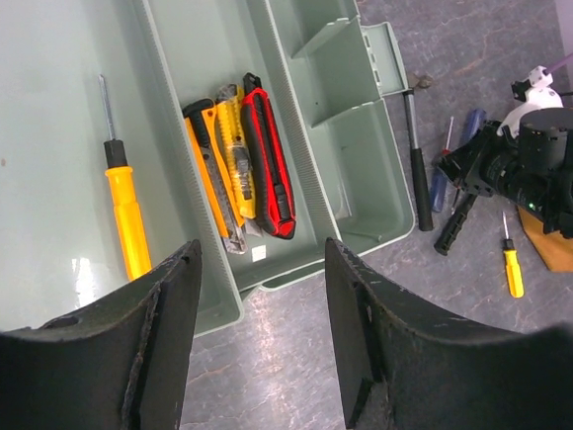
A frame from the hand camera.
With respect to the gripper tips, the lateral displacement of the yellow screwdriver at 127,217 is 9.2 cm left.
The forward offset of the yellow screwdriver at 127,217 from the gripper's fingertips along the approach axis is 7.6 cm.
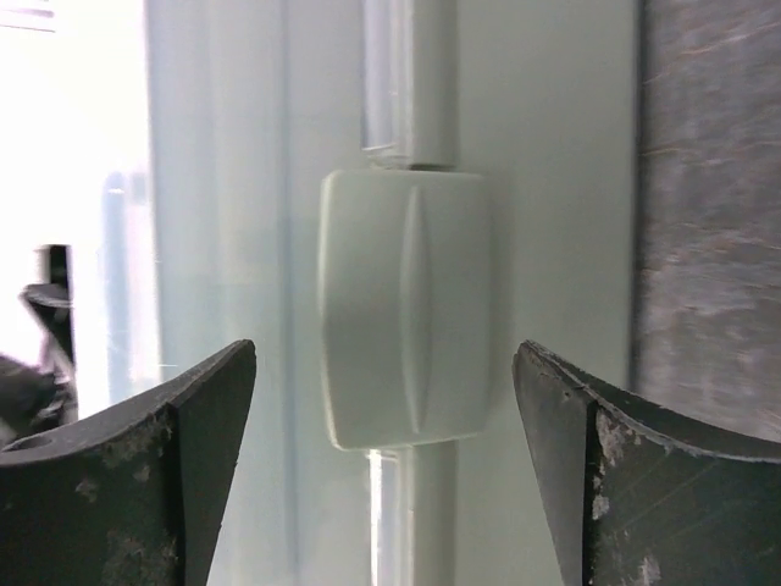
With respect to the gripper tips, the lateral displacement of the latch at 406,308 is 0.8 cm right.
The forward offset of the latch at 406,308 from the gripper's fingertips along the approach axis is 1.4 cm.
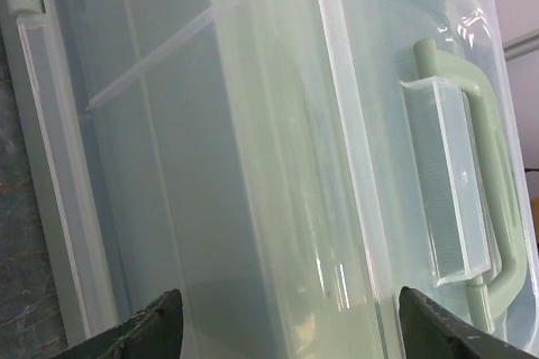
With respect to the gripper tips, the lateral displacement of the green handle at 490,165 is 9.2 cm right.
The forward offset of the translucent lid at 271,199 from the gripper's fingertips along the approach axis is 1.2 cm.
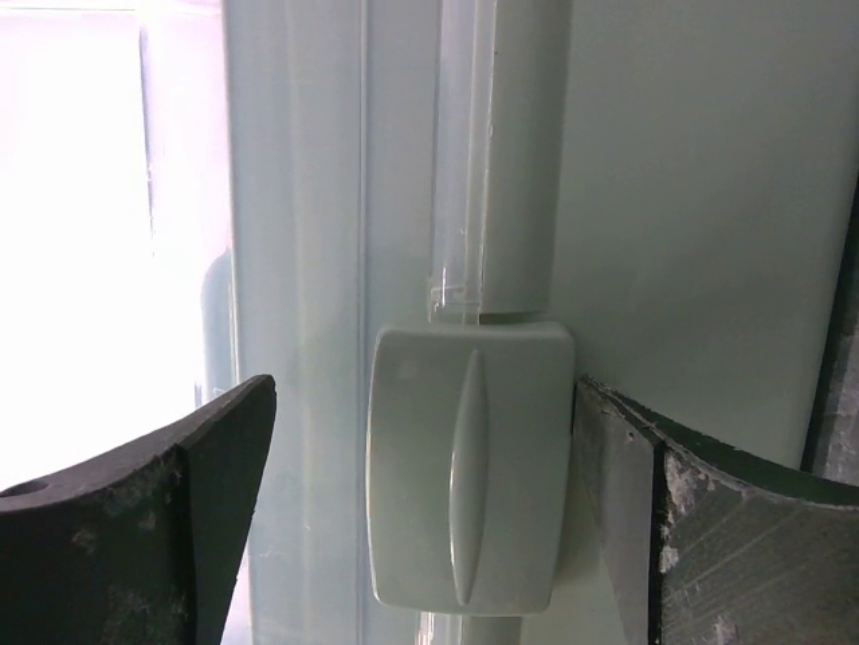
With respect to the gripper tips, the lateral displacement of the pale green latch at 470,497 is 1.4 cm right.
